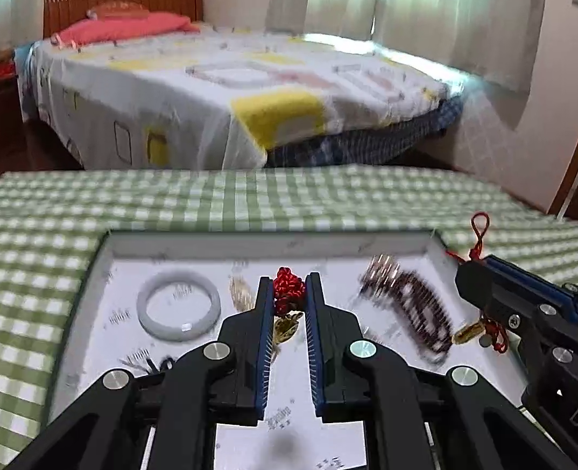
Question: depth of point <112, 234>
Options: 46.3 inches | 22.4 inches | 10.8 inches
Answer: 10.8 inches

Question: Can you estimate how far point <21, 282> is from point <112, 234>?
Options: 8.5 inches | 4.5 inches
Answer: 4.5 inches

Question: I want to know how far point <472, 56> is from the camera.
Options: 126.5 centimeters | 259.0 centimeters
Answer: 126.5 centimeters

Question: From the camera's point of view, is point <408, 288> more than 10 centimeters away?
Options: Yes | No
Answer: Yes

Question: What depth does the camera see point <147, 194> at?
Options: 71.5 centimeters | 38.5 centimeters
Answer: 38.5 centimeters

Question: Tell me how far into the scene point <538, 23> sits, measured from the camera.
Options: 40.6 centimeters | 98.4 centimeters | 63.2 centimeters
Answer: 98.4 centimeters

